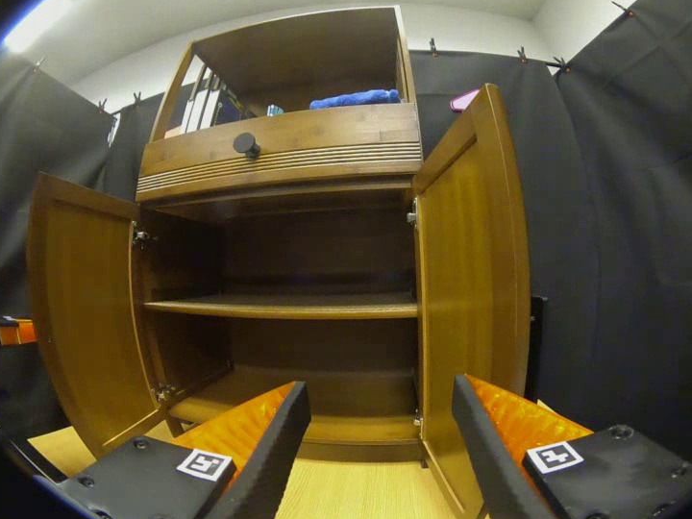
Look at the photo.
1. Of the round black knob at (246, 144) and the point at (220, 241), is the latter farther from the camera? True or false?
true
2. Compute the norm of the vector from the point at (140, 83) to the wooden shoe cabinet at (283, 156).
143.3 cm
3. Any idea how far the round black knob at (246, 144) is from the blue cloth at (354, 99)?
23.4 cm
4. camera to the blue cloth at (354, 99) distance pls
52.6 cm
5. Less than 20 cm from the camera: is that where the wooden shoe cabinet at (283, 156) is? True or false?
false
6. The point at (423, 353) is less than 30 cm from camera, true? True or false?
false
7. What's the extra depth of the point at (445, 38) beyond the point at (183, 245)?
31.4 cm
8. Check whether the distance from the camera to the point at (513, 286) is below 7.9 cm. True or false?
false
